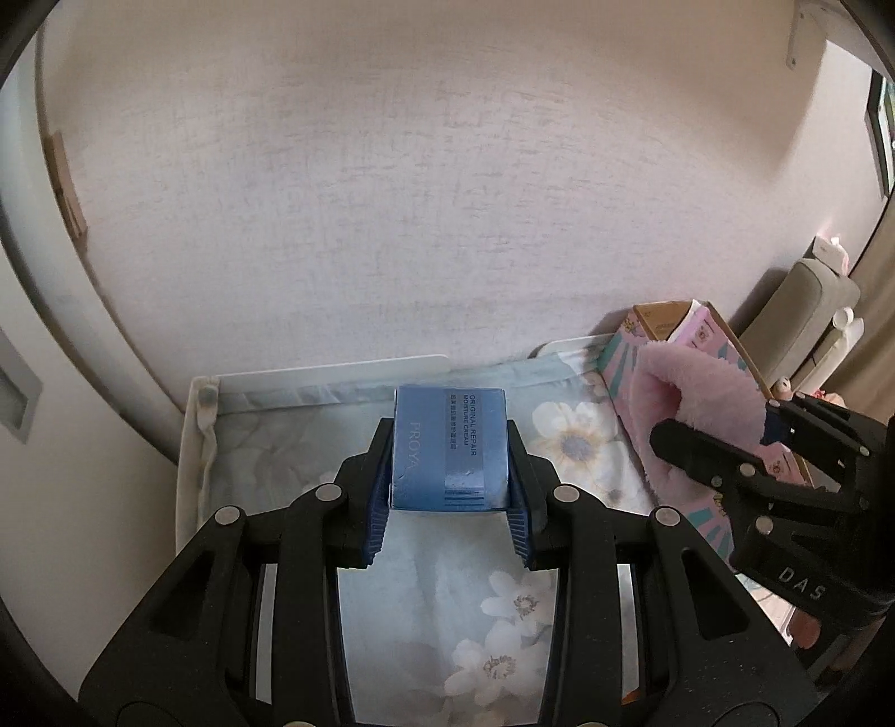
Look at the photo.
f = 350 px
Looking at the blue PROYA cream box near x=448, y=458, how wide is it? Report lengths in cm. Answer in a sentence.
The real width of the blue PROYA cream box near x=448, y=458 is roughly 3.5 cm.

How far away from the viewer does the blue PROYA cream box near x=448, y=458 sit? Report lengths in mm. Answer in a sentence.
From the viewpoint of this photo, the blue PROYA cream box near x=448, y=458 is 101 mm away.

